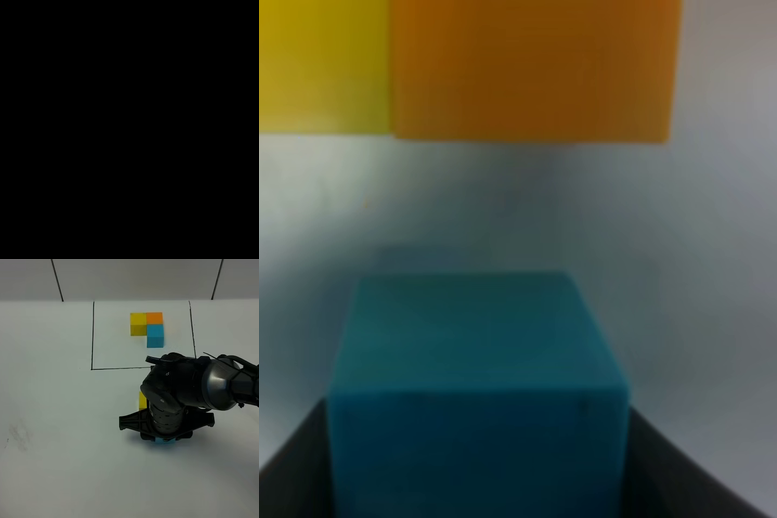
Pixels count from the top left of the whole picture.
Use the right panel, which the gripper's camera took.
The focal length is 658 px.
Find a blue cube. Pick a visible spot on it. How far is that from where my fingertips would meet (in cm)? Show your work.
Where the fingertips would meet: pixel (452, 425), depth ~ 12.0 cm
Blue cube: pixel (479, 369), depth ~ 9.3 cm
Ahead = object depth - fingertip depth = 9.3 - 12.0 = -2.7 cm
Right of the fingertips ~ 0.3 cm
Down from the fingertips ~ -1.5 cm
Total distance = sqrt(ahead**2 + right**2 + down**2) = sqrt((-2.7)**2 + 0.3**2 + (-1.5)**2) = 3.1 cm
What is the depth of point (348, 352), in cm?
9.7
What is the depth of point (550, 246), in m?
0.139
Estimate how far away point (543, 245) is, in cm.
13.9
